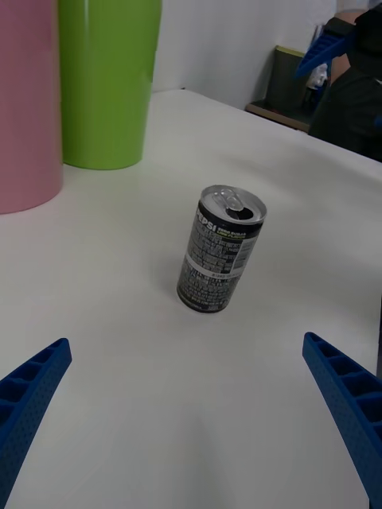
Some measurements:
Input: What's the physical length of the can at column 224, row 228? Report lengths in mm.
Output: 111 mm.
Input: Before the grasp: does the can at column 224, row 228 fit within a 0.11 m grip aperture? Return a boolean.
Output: True
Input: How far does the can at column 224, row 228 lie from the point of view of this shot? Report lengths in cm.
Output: 22.4 cm.
